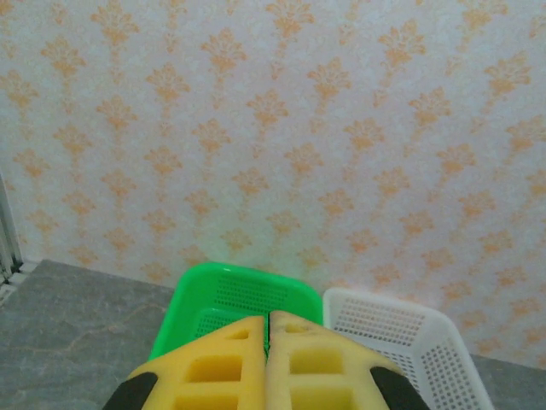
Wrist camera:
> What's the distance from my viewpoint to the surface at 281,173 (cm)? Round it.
53 centimetres
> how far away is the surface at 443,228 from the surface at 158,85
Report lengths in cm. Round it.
50 centimetres
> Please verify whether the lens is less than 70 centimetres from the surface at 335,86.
yes
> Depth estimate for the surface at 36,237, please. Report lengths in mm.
641 millimetres
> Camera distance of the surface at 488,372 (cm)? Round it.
69 centimetres
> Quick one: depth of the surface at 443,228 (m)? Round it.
0.56 metres
